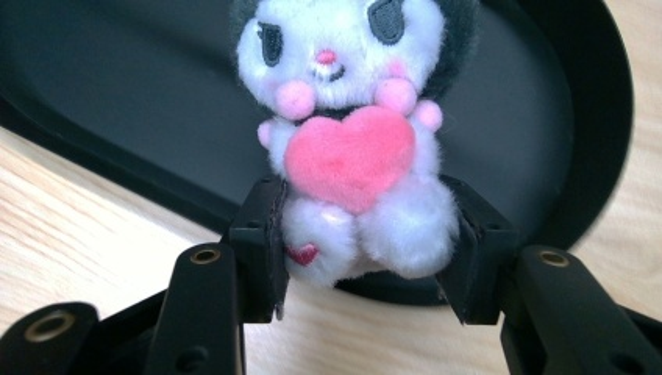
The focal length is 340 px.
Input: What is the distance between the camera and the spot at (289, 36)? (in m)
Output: Approx. 0.07 meters
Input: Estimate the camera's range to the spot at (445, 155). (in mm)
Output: Approx. 150 millimeters
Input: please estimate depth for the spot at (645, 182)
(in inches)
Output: Approx. 6 inches
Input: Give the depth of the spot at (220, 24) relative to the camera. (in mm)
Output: Approx. 158 millimeters
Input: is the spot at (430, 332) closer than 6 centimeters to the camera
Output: Nope
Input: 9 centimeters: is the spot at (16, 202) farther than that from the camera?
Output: Yep
